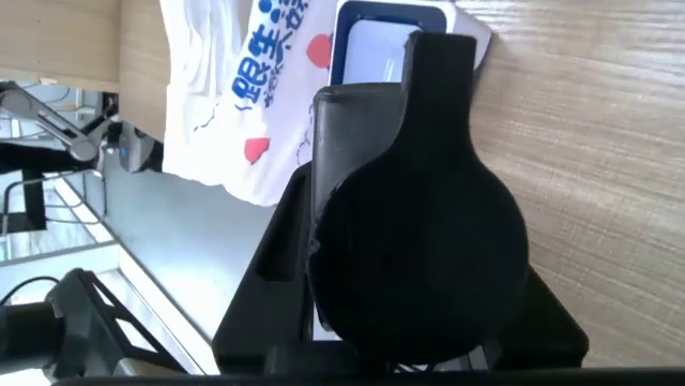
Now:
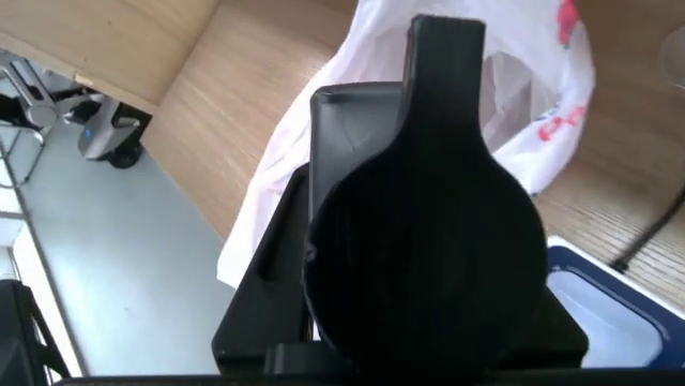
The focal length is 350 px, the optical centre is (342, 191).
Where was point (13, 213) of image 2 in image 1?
[108, 241]
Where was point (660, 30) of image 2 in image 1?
out of view
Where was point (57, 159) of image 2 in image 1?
[118, 186]
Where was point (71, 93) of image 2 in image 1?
[97, 123]
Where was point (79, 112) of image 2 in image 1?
[111, 137]
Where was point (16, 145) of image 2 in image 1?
[86, 188]
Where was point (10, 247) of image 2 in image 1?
[118, 267]
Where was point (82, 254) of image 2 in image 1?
[167, 253]
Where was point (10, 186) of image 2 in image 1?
[96, 221]
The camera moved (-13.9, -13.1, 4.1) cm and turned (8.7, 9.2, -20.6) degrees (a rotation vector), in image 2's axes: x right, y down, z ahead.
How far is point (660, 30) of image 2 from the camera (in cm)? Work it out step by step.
Same point in image 1: out of view, so can't triangulate
Depth by eye ≈ 27.8 cm
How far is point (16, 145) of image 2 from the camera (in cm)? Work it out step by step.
Same point in image 1: (86, 188)
Lens distortion: small
Corrected for the turn = (86, 188) rotated by (-8.7, -9.2, 20.6) degrees = (3, 130)
Shift in y = 130 - 145 = -15 px
Pixels from centre = 130 - 191 = -61 px
Depth = (focal length × move down - pixels from centre × move ahead) / shift = (350 × (-13.1) - (-61) × 4.1) / (-15) = (-4585 - (-250.1)) / (-15) = -4334.9 / (-15) = 289.0 cm
